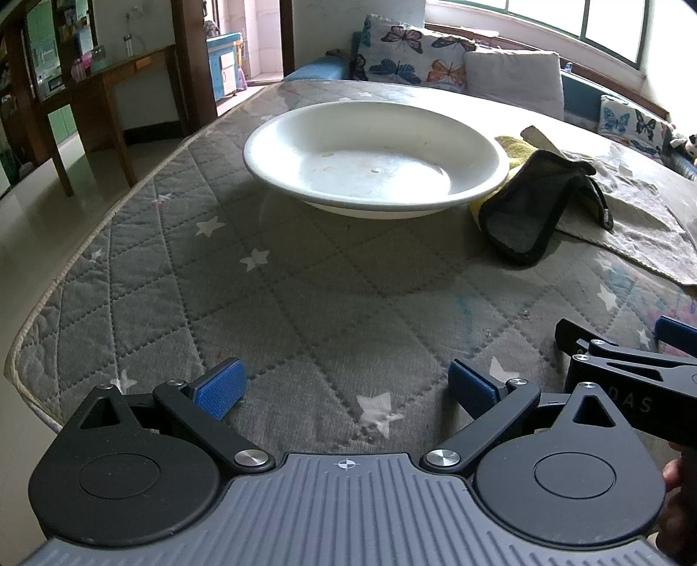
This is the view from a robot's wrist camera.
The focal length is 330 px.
Which has the larger distance to the camera, the dark cloth seen at [529, 210] or the white bowl seen at [374, 160]?
Answer:
white bowl
How far does the quilted worktop seen at [305, 296] lie from the point of view of this shot in cm? Round it. Number only.
Answer:
19
Find the depth of pixel [455, 439]. (in cm) Round it. Number only.
Answer:
7
Next: pixel [147, 324] or pixel [286, 48], which is closer to the camera?
Answer:
pixel [147, 324]
Which would the camera see as farther away: pixel [600, 103] or pixel [153, 90]?
Answer:
pixel [153, 90]
Which lies at a shorter distance from the camera: pixel [128, 84] or pixel [262, 114]?
Answer:
pixel [262, 114]
